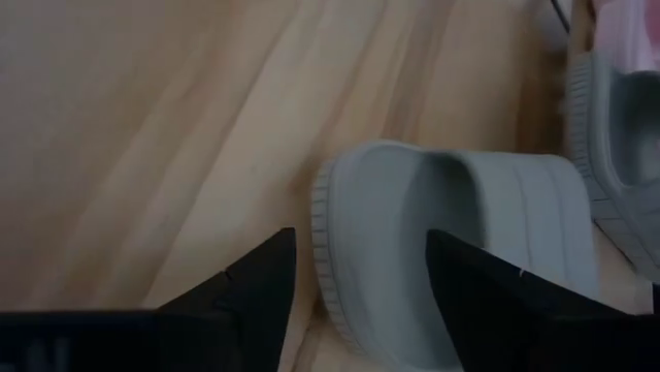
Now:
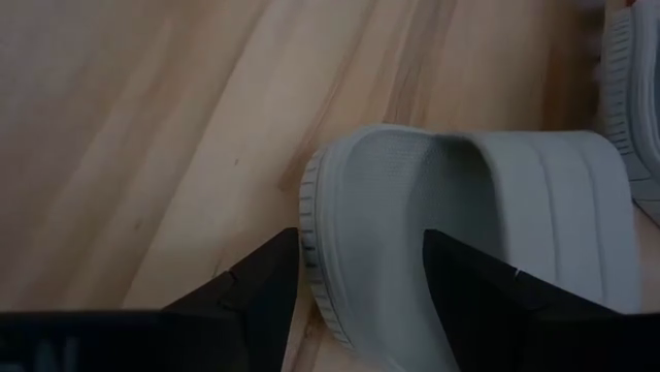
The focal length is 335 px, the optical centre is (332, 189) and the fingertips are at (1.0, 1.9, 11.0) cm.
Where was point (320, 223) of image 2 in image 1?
[331, 223]
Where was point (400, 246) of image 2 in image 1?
[396, 248]
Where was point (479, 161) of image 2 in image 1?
[464, 175]
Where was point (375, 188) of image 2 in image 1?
[377, 195]
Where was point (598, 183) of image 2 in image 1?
[564, 200]
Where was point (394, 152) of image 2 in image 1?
[393, 164]
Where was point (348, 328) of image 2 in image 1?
[351, 319]
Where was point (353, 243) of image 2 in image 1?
[358, 241]
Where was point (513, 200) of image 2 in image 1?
[494, 210]
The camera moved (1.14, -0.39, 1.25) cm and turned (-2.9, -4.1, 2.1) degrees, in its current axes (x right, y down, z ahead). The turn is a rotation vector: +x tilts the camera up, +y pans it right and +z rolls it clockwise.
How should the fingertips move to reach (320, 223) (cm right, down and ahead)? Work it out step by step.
Match in image 1: (331, 223)
Lens distortion: small
With the camera's turn undone = (331, 223) rotated by (2.9, 4.1, -2.1) degrees = (356, 206)
Disparity in x = 356 − 320 = 36 px
Pixels from centre = 356 − 332 = 24 px
Depth = (focal length × move right − pixels from centre × move ahead) ÷ disparity = (335 × 1.14 − 24 × 1.25) ÷ 36 = (381.9 − 30) ÷ 36 = 351.9 ÷ 36 = 9.8 cm
Right of the camera = (x − centre x) × depth ÷ focal length = (320 − 332) × 9.8 ÷ 335 = -0.4 cm
Down from the camera = (y − centre y) × depth ÷ focal length = (223 − 189) × 9.8 ÷ 335 = 1.0 cm
From the fingertips = (right, down, depth) − fingertips = (-0.4, 1.0, 9.8) − (1.0, 1.9, 11.0) = (-1.4, -0.9, -1.2) cm
Between the fingers? maybe
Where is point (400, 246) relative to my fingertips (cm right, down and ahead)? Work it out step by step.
Match in image 1: (396, 248)
Lens distortion: small
With the camera's turn undone = (396, 248) rotated by (2.9, 4.1, -2.1) degrees = (422, 229)
Disparity in x = 422 − 400 = 22 px
Pixels from centre = 422 − 332 = 90 px
Depth = (focal length × move right − pixels from centre × move ahead) ÷ disparity = (335 × 1.14 − 90 × 1.25) ÷ 22 = (381.9 − 112.5) ÷ 22 = 269.4 ÷ 22 = 12.2 cm
Right of the camera = (x − centre x) × depth ÷ focal length = (400 − 332) × 12.2 ÷ 335 = 2.5 cm
Down from the camera = (y − centre y) × depth ÷ focal length = (246 − 189) × 12.2 ÷ 335 = 2.1 cm
From the fingertips = (right, down, depth) − fingertips = (2.5, 2.1, 12.2) − (1.0, 1.9, 11.0) = (1.5, 0.2, 1.2) cm
Between the fingers? maybe
